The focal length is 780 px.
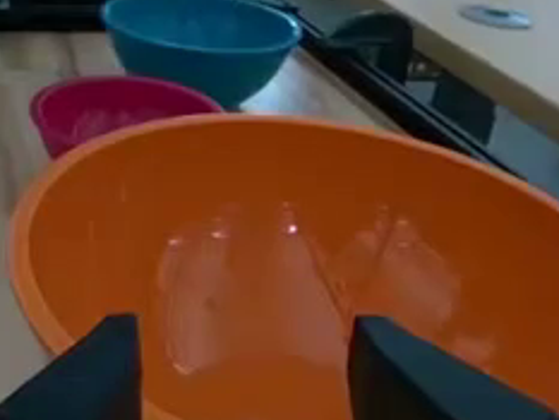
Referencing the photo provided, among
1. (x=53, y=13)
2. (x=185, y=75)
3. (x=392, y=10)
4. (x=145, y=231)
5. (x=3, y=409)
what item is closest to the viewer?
(x=3, y=409)

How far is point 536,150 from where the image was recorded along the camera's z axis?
2.111 ft

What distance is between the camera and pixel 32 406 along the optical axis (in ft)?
0.240

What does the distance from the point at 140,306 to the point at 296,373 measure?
7.7 centimetres

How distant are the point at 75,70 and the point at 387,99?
25.9 cm

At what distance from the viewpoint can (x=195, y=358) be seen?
0.337m

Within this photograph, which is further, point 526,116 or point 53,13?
point 53,13

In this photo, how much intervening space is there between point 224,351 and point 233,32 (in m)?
0.354

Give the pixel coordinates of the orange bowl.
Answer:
[344, 320]

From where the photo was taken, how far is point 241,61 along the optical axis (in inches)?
20.89

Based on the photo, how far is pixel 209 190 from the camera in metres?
0.350

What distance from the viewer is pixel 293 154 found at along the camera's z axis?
1.175ft

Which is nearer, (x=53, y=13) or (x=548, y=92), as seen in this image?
(x=548, y=92)

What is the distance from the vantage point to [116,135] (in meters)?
0.313

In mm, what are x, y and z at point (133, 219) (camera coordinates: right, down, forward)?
(-62, 4, 322)

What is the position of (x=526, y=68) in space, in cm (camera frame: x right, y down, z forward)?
(20.2, -11.8, 68.3)

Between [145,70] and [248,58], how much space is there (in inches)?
2.82

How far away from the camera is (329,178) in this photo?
361 mm
